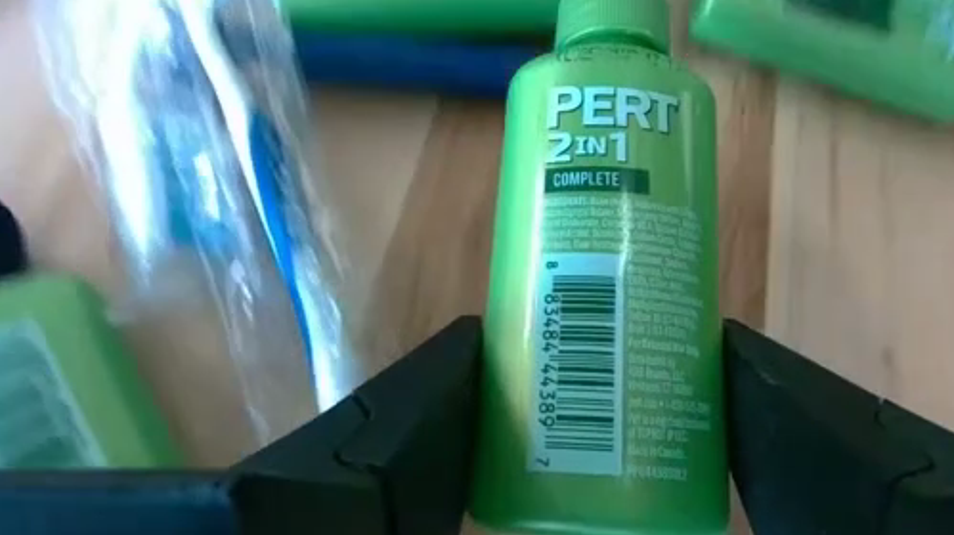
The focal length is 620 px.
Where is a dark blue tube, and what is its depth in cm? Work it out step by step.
Pixel: (411, 62)
Edge pixels: (414, 91), (418, 41)
Size in pixels = √((418 − 414)² + (91 − 41)²) = 50 px
True size ≈ 1.1 cm
Depth = focal length × true size ÷ size in pixels = 620 × 1.1 ÷ 50 = 13.6 cm
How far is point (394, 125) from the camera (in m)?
0.147
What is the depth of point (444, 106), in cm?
15.1
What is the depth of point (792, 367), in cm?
8.5
